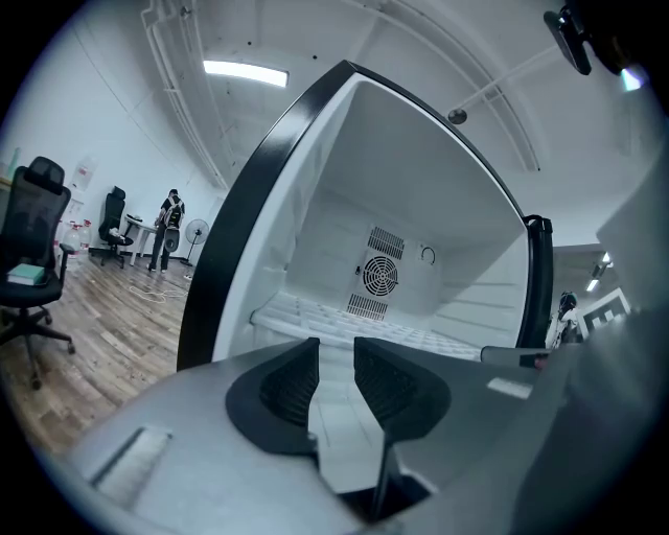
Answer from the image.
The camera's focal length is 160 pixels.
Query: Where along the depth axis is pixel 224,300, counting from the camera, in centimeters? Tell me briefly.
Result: The depth of pixel 224,300 is 6.2 cm.
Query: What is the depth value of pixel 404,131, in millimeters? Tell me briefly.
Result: Along the camera's viewing axis, pixel 404,131 is 134 mm out.
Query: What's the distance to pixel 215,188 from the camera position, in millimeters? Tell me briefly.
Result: The range from the camera to pixel 215,188 is 3357 mm.
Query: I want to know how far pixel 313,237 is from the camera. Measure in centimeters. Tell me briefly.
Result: Pixel 313,237 sits 26.8 cm from the camera.
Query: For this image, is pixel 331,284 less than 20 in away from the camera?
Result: Yes
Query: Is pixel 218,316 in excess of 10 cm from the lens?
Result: No
